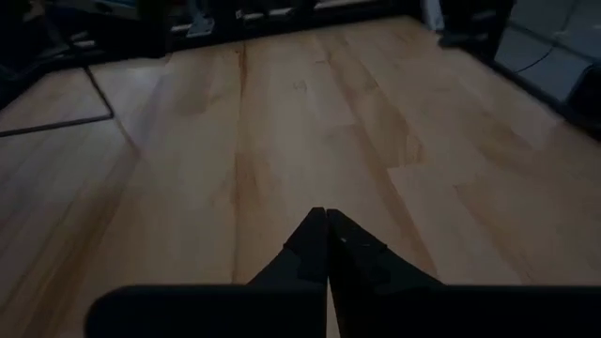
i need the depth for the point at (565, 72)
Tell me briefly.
Somewhere near 1822 mm.
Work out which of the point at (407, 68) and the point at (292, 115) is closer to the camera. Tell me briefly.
I'd say the point at (292, 115).
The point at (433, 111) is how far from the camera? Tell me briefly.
That's 341 mm.
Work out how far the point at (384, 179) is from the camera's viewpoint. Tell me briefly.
About 269 mm.
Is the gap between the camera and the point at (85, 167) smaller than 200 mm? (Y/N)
N.
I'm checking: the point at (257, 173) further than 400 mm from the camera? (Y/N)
N.
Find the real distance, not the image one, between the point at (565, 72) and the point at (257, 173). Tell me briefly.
I get 2319 mm.
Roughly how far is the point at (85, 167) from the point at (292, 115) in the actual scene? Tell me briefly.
Somewhere around 237 mm.
